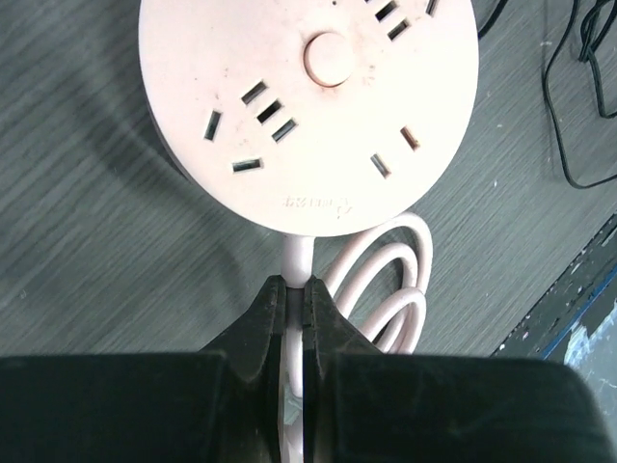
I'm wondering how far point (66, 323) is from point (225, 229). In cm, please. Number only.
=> 6.5
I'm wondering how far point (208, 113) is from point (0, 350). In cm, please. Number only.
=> 10.6
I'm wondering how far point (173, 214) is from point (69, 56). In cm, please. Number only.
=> 5.8
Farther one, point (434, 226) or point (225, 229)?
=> point (434, 226)
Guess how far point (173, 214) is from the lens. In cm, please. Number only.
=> 14.9
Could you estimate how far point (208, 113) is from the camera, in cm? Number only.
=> 10.9
